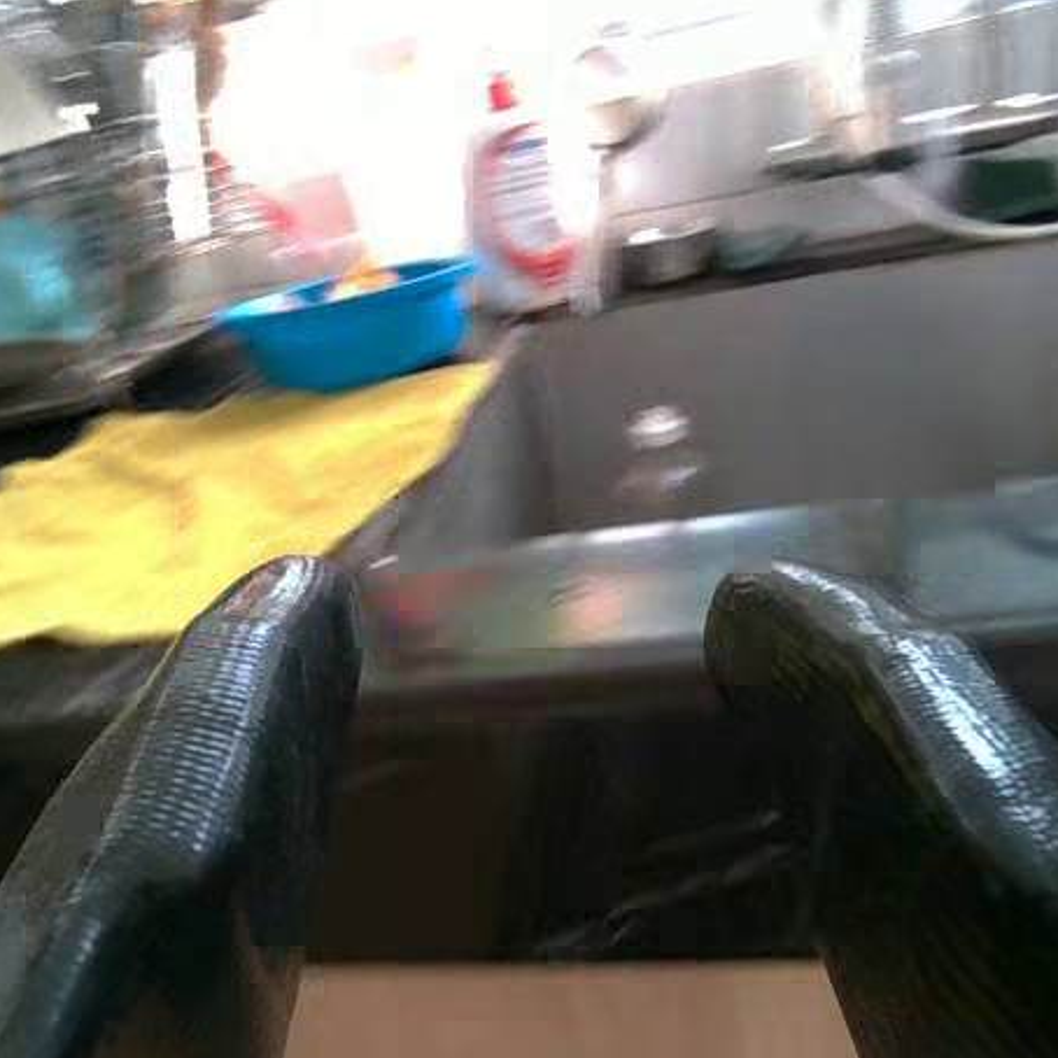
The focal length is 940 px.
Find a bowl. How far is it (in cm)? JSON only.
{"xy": [404, 332], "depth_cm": 53.5}
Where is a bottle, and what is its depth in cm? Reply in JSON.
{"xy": [523, 245], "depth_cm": 64.8}
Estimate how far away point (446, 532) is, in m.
0.394
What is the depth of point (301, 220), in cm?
71.0
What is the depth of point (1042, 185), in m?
0.626
